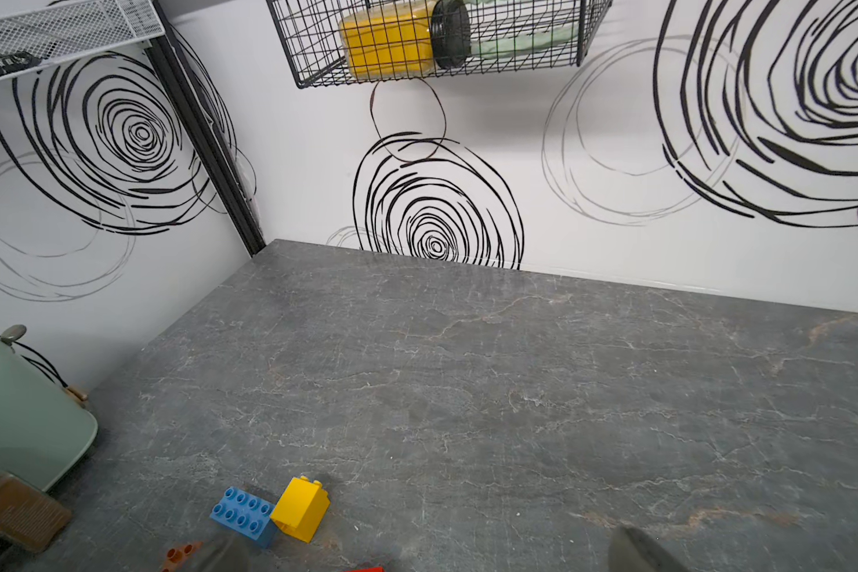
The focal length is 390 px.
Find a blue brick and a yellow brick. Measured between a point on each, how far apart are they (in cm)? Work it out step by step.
Blue brick: at (243, 511), depth ~ 37.6 cm
Yellow brick: at (305, 501), depth ~ 36.0 cm
Gap across the image ~ 6.7 cm
Depth gap = 37.6 - 36.0 = 1.6 cm
Distance = sqrt(gap across the image**2 + depth gap**2) = sqrt(6.7**2 + 1.6**2) = 6.9 cm
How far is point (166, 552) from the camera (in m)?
0.381
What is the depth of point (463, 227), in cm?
62.3
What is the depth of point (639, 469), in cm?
35.9
